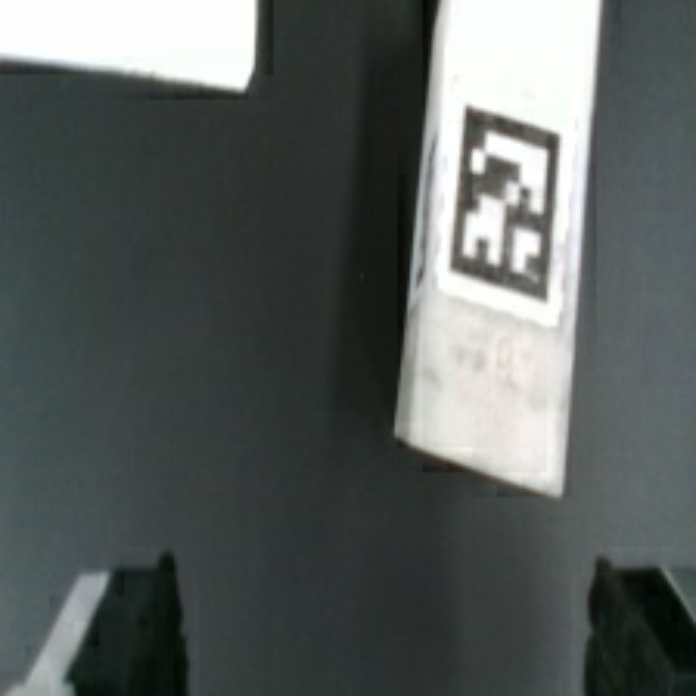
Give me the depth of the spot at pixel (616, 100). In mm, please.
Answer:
About 132mm.
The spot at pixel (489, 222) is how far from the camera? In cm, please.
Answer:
About 10.0cm.
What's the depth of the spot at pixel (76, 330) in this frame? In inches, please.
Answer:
About 5.0in.
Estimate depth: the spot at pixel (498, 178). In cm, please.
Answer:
About 10.0cm.
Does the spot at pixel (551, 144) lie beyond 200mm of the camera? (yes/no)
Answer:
No.
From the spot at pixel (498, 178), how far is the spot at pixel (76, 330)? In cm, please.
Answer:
About 10.6cm.
